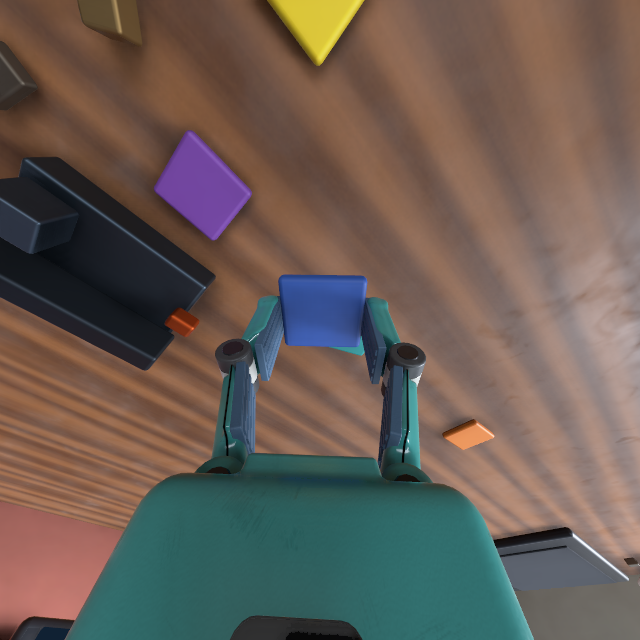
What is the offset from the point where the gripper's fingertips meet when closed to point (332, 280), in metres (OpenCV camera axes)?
(0.006, -0.025, -0.009)

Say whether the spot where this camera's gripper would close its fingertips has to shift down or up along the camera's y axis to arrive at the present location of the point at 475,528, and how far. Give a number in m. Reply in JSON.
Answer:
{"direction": "down", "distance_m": 0.034}

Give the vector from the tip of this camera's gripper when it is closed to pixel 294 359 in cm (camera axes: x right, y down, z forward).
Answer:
(-2.8, 3.8, 12.1)

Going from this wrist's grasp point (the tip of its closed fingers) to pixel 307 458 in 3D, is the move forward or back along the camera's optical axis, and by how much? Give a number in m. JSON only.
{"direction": "back", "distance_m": 0.078}

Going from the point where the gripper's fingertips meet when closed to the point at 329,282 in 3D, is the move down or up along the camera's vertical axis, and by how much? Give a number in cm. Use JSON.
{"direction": "up", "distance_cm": 2.4}

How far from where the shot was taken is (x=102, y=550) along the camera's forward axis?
3.452 feet

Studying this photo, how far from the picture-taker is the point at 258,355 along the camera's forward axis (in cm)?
10.9

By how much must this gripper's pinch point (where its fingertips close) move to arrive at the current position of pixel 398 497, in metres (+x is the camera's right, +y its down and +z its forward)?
(0.014, 0.031, -0.089)

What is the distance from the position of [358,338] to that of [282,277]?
5.9cm

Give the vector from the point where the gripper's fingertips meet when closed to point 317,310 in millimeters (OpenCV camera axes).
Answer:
(-2, -9, 1)

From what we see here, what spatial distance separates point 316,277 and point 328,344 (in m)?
0.04

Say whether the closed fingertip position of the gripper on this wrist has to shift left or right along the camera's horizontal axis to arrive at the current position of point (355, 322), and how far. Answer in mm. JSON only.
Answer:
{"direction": "right", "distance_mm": 20}

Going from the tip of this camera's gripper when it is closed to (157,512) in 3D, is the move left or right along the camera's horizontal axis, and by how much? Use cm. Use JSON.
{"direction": "left", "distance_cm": 3.2}

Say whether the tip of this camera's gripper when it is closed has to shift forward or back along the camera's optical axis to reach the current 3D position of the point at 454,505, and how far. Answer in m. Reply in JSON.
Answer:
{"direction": "back", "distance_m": 0.090}

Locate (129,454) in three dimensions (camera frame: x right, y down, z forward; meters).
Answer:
(-0.310, 0.219, 0.392)

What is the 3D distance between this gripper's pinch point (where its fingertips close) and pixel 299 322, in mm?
15

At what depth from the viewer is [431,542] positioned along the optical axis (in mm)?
42

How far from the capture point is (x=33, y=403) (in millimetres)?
319

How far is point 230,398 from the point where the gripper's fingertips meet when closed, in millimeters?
66

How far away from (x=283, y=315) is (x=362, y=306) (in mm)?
46
